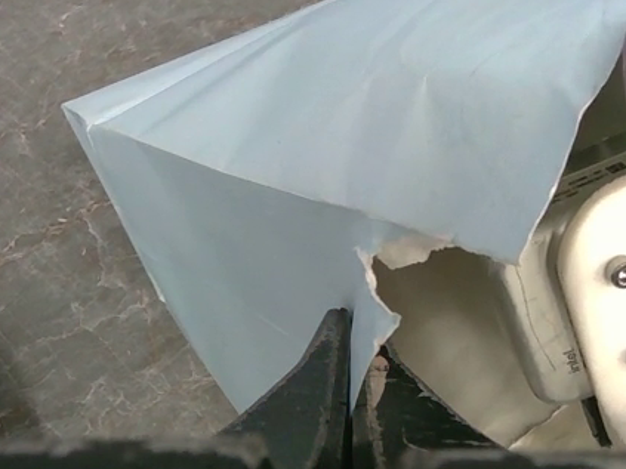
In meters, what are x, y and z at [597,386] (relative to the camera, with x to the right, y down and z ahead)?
(0.053, 0.028, 0.115)

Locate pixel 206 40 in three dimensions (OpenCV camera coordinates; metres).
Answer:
(-0.065, -0.121, 0.407)

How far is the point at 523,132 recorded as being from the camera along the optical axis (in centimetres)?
10.3

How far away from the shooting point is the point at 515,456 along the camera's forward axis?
0.03 meters

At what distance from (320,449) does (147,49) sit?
36.7cm

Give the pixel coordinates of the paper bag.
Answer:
(391, 110)

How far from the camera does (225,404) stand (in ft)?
1.10

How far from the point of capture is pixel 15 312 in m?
0.34

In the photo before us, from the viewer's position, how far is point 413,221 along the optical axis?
11.3cm

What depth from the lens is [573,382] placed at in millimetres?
119

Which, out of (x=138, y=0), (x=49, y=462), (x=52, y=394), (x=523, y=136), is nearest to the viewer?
(x=49, y=462)

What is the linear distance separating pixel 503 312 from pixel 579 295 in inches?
0.58

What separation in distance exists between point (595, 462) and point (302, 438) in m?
0.05

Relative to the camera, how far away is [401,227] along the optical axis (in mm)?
115

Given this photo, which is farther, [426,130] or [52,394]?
[52,394]

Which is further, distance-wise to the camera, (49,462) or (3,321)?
(3,321)

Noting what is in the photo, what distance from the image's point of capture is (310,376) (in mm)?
101

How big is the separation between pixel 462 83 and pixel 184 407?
0.27 m
